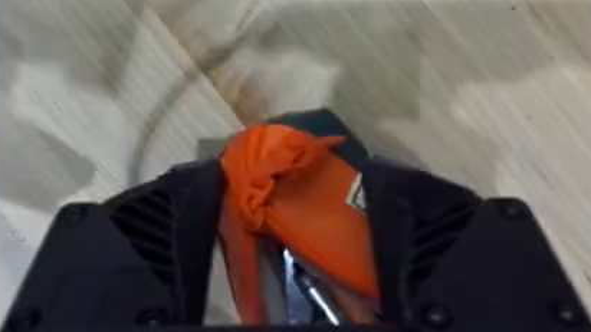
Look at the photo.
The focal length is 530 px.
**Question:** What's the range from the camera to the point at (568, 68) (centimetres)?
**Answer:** 24.5 centimetres

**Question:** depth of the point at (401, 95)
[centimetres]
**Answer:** 25.4 centimetres

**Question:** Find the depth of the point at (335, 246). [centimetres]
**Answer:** 18.5 centimetres

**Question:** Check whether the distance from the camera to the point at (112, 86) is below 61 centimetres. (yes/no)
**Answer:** Yes

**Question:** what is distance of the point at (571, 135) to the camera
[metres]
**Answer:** 0.252 metres

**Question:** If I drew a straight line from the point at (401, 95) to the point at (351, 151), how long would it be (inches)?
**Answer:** 1.6 inches

